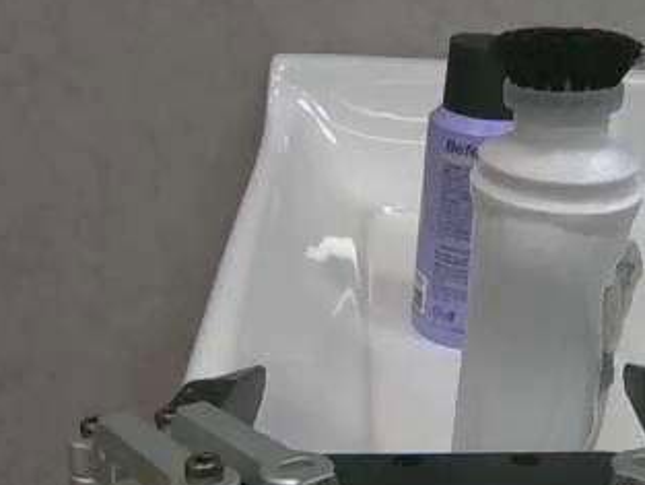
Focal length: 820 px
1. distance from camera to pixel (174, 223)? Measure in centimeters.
55.6 cm
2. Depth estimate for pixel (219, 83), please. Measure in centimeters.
51.2 cm
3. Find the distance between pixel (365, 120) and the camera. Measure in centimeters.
48.1 cm
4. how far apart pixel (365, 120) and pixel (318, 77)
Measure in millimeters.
39 mm
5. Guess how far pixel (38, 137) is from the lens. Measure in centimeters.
53.2 cm
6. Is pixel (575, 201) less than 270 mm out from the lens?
Yes
